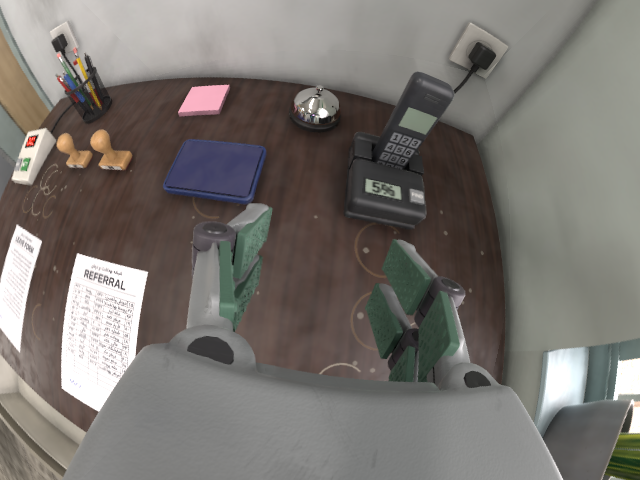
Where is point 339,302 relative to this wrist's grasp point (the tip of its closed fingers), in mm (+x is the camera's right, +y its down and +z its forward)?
(20, 53, 141)

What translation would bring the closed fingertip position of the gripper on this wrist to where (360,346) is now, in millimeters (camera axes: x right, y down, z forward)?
(44, 103, 127)

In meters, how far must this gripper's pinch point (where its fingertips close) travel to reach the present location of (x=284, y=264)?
0.15

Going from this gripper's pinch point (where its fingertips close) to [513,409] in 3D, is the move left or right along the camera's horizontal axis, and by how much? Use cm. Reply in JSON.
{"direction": "right", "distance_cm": 3.9}

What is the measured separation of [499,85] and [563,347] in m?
0.45

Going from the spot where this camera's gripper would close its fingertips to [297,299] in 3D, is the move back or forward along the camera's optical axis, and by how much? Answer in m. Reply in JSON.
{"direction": "forward", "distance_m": 0.136}

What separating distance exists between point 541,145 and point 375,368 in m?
0.44

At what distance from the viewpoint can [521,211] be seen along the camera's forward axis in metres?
0.32

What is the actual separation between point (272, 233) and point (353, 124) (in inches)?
9.17

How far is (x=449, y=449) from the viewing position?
0.02 metres

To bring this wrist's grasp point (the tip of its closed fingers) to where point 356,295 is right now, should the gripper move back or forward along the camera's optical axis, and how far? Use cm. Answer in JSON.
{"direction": "forward", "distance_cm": 14.7}

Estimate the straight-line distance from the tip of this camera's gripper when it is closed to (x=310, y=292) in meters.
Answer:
0.15

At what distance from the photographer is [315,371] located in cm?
23.9

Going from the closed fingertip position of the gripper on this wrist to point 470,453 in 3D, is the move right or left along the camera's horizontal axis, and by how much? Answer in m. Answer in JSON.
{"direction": "right", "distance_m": 0.022}

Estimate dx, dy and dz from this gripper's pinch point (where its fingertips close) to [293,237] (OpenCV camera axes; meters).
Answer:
(-0.033, -0.021, 0.160)

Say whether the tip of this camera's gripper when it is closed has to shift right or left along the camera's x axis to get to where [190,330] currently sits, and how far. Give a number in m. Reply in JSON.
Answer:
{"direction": "left", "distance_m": 0.025}

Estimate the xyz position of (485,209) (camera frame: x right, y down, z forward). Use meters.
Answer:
(0.294, -0.054, 0.358)

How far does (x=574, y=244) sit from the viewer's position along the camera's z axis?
20.5 cm

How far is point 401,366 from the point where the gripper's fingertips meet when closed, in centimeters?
6.2

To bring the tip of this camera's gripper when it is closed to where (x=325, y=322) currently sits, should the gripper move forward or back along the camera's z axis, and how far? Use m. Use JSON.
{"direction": "forward", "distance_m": 0.131}
